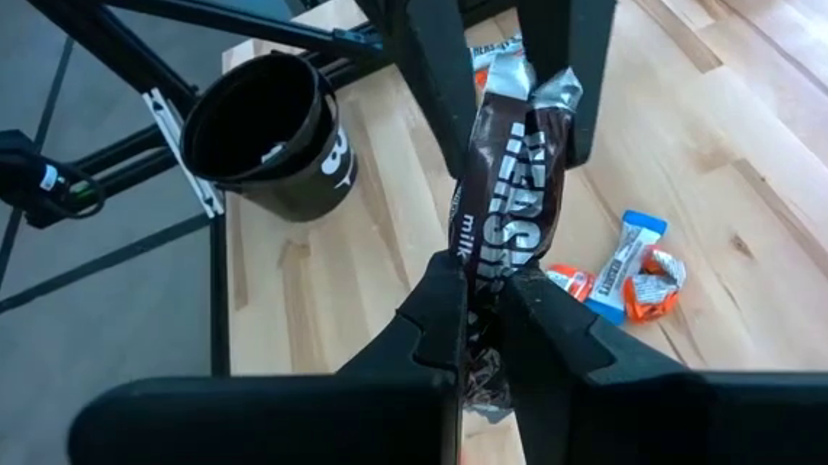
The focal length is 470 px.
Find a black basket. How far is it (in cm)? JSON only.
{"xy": [267, 133], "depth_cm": 50.6}
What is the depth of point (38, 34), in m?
3.009
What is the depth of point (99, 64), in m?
2.584
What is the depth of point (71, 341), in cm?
163.4
